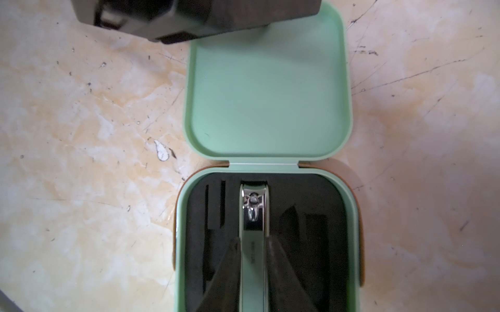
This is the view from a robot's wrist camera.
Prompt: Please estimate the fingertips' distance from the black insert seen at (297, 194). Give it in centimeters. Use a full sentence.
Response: Measured at the fingertips, my distance to the black insert seen at (297, 194) is 4.4 centimeters.

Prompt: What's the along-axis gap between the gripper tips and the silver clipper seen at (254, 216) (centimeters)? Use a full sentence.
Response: The silver clipper seen at (254, 216) lies ahead of the gripper tips, along the gripper axis, by 2.1 centimeters.

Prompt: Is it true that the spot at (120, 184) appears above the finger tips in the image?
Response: Yes.

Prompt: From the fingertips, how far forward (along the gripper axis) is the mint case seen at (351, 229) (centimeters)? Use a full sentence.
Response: Along where the gripper points, the separation between its tips and the mint case seen at (351, 229) is 1.7 centimeters.

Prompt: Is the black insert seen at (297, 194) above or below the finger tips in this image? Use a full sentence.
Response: The black insert seen at (297, 194) appears above the finger tips in the image.

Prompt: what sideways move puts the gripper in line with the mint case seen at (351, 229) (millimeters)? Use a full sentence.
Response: With respect to the gripper tips, the lateral displacement of the mint case seen at (351, 229) is 64 millimeters to the right.

